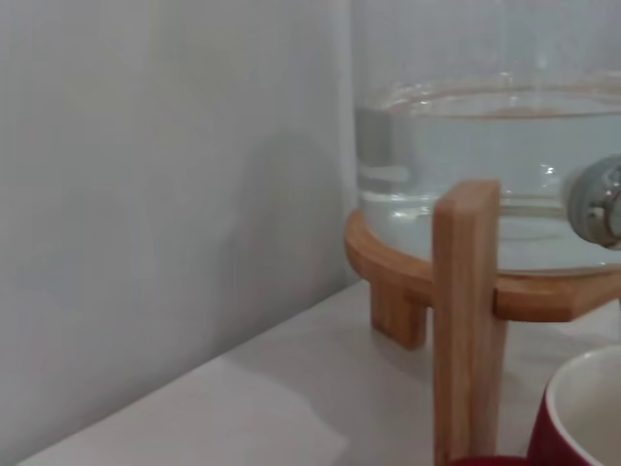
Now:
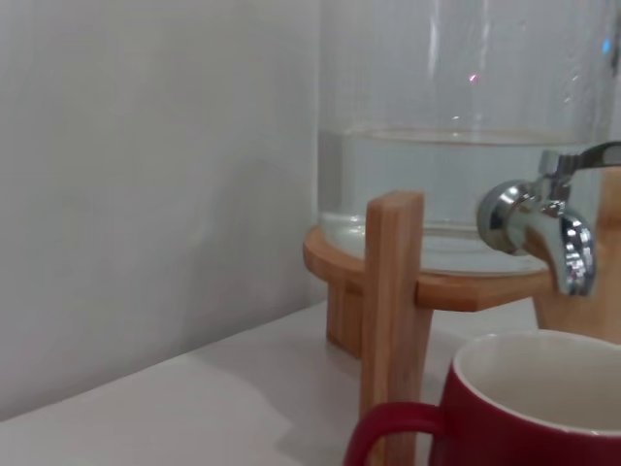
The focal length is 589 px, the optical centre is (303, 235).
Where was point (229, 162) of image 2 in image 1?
[247, 139]
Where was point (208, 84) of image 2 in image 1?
[215, 52]
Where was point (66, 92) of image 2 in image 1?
[51, 81]
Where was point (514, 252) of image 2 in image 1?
[615, 245]
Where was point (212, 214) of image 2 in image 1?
[234, 200]
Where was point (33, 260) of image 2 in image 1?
[37, 278]
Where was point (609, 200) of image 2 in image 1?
out of view
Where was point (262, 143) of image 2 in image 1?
[282, 113]
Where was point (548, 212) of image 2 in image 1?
out of view
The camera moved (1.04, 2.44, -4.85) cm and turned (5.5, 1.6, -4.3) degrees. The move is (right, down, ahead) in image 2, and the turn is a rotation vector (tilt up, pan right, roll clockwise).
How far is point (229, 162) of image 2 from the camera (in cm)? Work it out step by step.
Same point in image 1: (247, 139)
Lens distortion: small
Corrected for the turn = (247, 139) rotated by (-5.5, -1.6, 4.3) degrees = (236, 192)
Shift in y = 192 − 162 = 30 px
Pixels from centre = 192 − 235 = -43 px
Depth = (focal length × move down − pixels from centre × move ahead) ÷ shift = (589 × 2.44 − (-43) × (-4.85)) ÷ 30 = (1437.16 − 208.55) ÷ 30 = 1228.61 ÷ 30 = 41.0 cm
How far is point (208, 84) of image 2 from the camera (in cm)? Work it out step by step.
Same point in image 1: (215, 52)
Lens distortion: small
Corrected for the turn = (215, 52) rotated by (-5.5, -1.6, 4.3) degrees = (212, 105)
Shift in y = 105 − 84 = 21 px
Pixels from centre = 105 − 235 = -130 px
Depth = (focal length × move down − pixels from centre × move ahead) ÷ shift = (589 × 2.44 − (-130) × (-4.85)) ÷ 21 = (1437.16 − 630.5) ÷ 21 = 806.66 ÷ 21 = 38.4 cm
